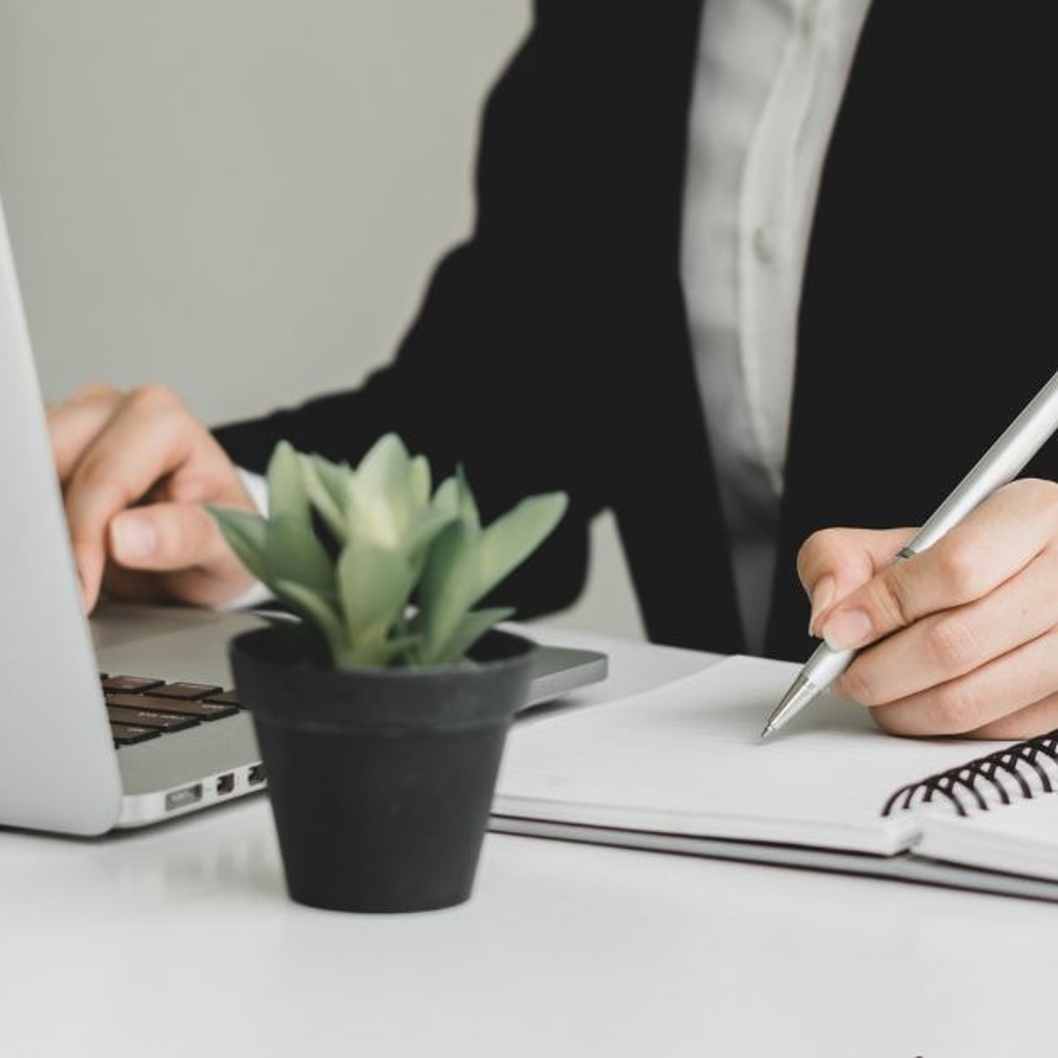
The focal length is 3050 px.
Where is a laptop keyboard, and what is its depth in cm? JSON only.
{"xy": [160, 706], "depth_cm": 89.0}
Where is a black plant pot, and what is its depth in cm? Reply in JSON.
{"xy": [381, 767], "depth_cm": 71.2}
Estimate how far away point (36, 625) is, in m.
0.755
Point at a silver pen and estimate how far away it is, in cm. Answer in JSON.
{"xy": [961, 504], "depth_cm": 88.1}
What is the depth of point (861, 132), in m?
1.249
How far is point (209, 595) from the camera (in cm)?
111.3
